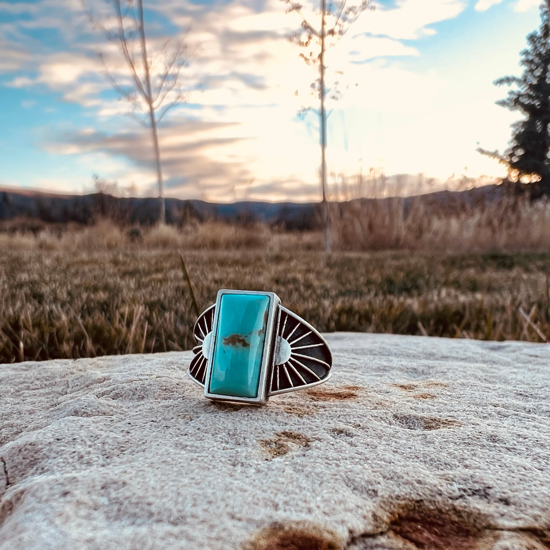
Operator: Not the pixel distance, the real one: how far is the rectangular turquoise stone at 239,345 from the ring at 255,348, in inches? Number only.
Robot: 0.1
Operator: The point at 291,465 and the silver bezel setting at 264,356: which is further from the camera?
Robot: silver bezel setting at 264,356
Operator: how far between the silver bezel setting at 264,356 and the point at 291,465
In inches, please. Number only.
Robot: 1.0
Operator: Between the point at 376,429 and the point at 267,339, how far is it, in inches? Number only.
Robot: 1.0
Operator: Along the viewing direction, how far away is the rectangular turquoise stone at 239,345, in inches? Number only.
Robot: 5.2
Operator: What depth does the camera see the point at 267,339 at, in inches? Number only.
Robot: 5.2
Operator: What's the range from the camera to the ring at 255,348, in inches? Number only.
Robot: 5.2
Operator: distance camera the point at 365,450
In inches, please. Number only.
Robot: 4.4
